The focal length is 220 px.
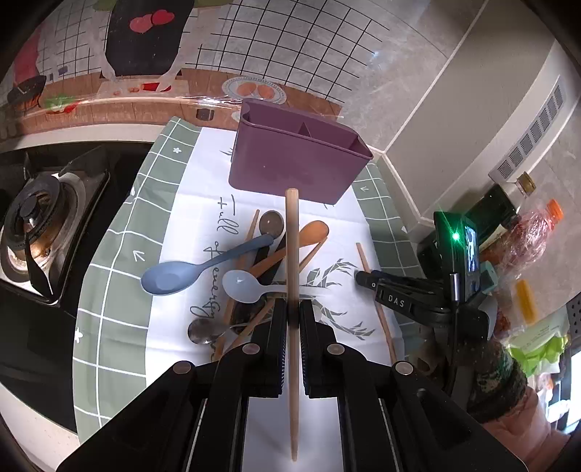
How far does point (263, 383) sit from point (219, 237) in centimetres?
20.7

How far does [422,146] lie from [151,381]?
20.94 inches

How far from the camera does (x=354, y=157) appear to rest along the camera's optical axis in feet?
0.906

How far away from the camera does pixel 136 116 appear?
0.295 metres

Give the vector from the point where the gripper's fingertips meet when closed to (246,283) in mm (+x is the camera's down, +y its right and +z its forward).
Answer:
(3, -45, 89)

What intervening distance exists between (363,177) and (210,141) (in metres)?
0.301

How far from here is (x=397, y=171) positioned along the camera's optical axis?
16.45 inches

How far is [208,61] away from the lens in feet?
0.847

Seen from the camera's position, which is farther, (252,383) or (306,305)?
(306,305)

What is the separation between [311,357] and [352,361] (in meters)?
0.016

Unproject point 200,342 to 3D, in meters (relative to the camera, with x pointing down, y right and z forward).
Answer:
(0.088, -0.083, 0.178)

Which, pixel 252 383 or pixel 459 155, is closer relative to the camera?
pixel 252 383

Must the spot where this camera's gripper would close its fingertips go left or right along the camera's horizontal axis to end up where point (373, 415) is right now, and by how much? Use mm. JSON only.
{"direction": "right", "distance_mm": 23}

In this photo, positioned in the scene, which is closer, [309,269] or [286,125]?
[309,269]

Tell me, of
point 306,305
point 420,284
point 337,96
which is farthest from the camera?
point 337,96

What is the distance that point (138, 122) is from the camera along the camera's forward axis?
307 millimetres

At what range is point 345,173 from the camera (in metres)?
0.300

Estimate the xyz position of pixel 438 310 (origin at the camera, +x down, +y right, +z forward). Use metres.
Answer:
(0.053, 0.120, 0.148)

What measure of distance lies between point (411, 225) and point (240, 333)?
331mm

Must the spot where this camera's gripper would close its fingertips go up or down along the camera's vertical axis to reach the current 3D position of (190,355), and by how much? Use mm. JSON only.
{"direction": "down", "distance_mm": 63}

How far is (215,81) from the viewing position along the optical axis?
29.3 cm

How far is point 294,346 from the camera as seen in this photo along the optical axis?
4.92 inches

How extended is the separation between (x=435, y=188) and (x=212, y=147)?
389 millimetres

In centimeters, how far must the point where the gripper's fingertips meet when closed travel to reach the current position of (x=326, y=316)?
13.1

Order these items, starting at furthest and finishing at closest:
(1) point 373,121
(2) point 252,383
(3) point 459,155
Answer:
(1) point 373,121 → (3) point 459,155 → (2) point 252,383

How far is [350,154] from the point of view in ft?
0.886

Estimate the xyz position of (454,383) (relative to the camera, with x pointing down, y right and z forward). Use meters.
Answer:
(0.134, 0.160, 0.142)
